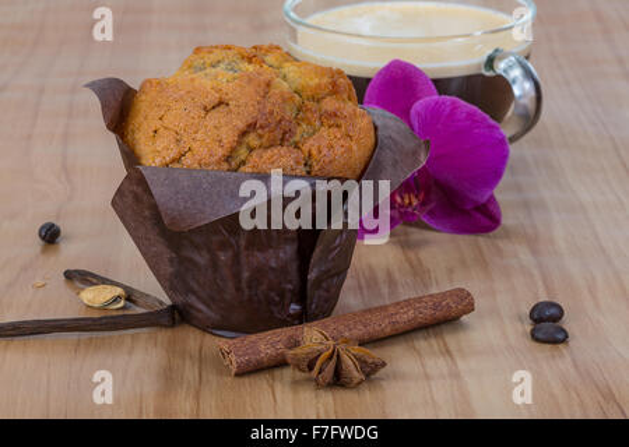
how long is the coffee bean at pixel (x=550, y=334)
(Unit: millimetres) Roughly is fine. Number only.
=> 11
Need the cinnamon stick at pixel (x=347, y=328)'s length. (Unit: millimetres) Roughly is fine. Number only.
=> 76
Tell me the width of the purple orchid flower at pixel (x=447, y=158) in the real world. (Unit: millimetres) Roughly is fine. Number only.
=> 65
How long would the star anise at pixel (x=333, y=359) be if I held it up to a ruler, in millimetres? Roughly is fine. Number only.
=> 27
Which of the two, the purple orchid flower at pixel (x=447, y=158) or the star anise at pixel (x=333, y=359), is further from the camera?
=> purple orchid flower
